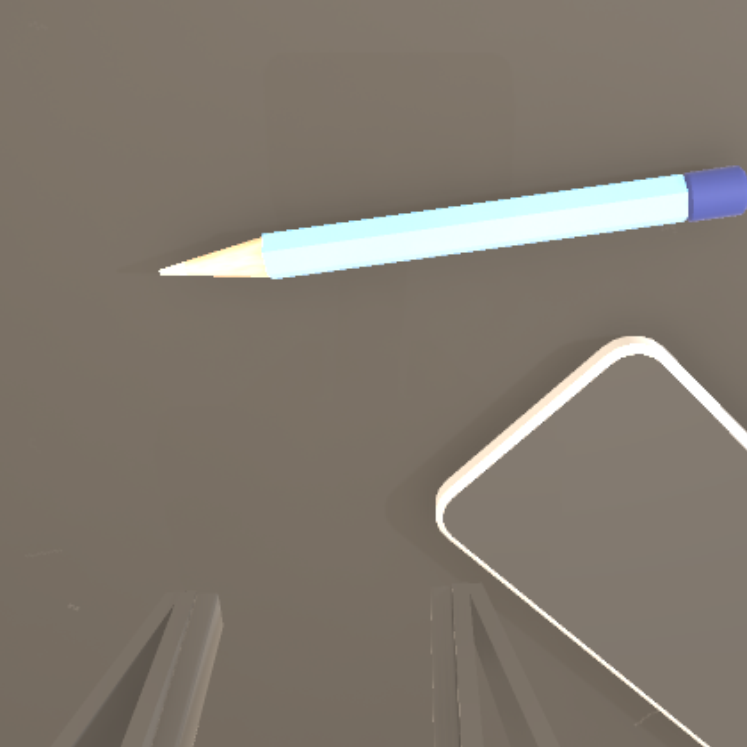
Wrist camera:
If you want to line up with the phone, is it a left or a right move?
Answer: right
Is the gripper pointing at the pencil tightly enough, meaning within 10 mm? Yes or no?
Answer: no
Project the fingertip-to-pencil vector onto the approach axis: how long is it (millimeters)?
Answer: 139 mm
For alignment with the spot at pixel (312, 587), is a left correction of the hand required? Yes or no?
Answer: yes
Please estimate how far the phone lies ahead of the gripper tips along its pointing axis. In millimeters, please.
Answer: 140 mm
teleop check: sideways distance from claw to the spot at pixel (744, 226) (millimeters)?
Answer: right by 86 mm
